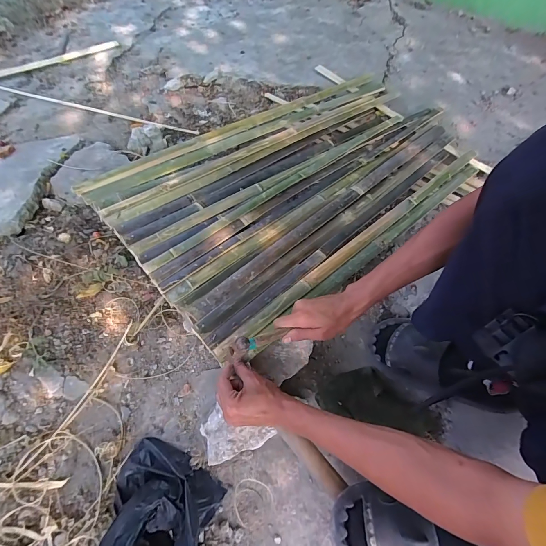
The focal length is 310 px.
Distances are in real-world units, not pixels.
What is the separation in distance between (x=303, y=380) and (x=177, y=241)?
1.289ft

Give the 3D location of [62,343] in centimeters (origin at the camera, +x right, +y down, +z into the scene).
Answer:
(-42.3, 14.1, 62.4)

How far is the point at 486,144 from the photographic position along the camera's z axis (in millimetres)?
1006

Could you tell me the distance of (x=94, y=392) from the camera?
23.33 inches

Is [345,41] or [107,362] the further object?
[345,41]

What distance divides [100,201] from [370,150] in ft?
2.42

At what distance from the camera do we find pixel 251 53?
121.0cm

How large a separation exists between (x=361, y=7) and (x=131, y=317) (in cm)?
179.6

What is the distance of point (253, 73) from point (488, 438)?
1.28 meters

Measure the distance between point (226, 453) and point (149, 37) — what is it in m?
1.62

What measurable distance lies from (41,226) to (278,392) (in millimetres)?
672

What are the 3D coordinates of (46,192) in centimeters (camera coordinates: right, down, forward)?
(-59.2, -20.9, 81.3)

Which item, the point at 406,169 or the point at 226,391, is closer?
the point at 226,391

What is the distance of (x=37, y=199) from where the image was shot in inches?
30.42

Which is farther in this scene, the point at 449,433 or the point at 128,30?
the point at 128,30

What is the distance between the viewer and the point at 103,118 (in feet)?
3.37

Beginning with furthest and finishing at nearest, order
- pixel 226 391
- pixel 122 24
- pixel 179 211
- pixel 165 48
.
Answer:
pixel 122 24 > pixel 165 48 > pixel 179 211 > pixel 226 391

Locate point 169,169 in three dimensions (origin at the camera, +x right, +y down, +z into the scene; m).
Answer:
(-0.261, -0.261, 0.780)

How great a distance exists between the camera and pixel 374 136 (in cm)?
94.0

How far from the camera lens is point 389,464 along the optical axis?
36.2 cm

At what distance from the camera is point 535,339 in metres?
0.32

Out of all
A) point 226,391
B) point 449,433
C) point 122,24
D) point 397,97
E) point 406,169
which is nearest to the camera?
point 226,391

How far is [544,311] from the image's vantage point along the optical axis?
1.069 feet
